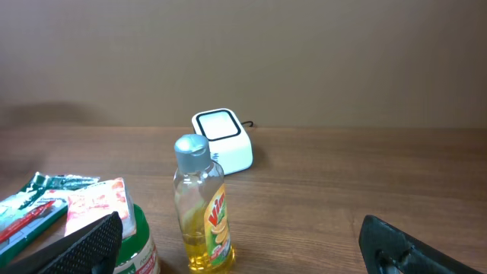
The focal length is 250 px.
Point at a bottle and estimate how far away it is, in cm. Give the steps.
Location: (200, 199)
Edges: (176, 207), (225, 201)
Span in the image = √((225 − 176)² + (207 − 201)²) = 49 px
Actual span ≈ 4.8 cm
Depth = focal length × actual span ÷ span in the image = 250 × 4.8 ÷ 49 = 24.5 cm
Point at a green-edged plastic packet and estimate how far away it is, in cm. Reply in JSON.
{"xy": [46, 189], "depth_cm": 42.8}
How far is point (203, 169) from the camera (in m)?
0.226
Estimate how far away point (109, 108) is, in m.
0.703
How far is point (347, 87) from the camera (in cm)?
55.3
